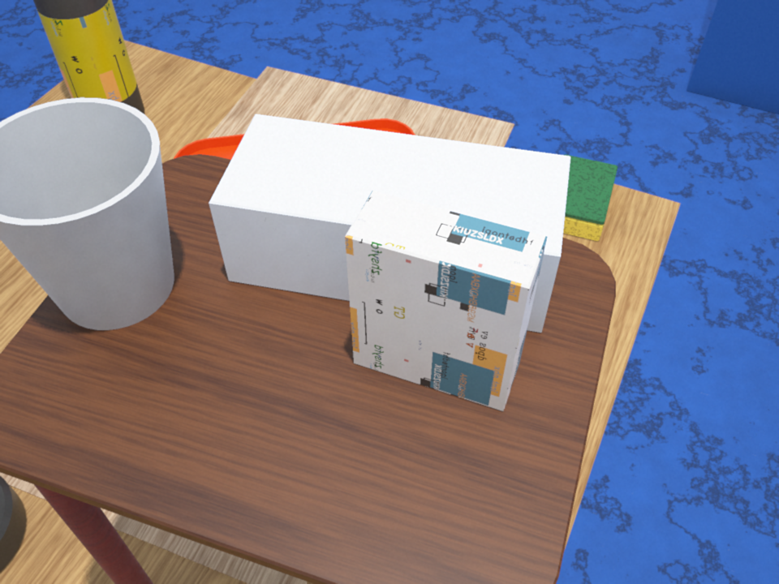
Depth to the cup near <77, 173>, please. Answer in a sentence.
The distance from the camera to the cup near <77, 173> is 35.8 centimetres.
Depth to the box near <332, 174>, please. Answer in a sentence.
The distance from the camera to the box near <332, 174> is 34.6 centimetres.
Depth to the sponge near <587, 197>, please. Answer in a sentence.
The distance from the camera to the sponge near <587, 197> is 79.0 centimetres.
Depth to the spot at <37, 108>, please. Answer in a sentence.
The distance from the camera to the spot at <37, 108> is 33.4 centimetres.
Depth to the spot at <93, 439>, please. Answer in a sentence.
The distance from the camera to the spot at <93, 439> is 32.2 centimetres.
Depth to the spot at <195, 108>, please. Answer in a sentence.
The distance from the camera to the spot at <195, 108> is 93.8 centimetres.
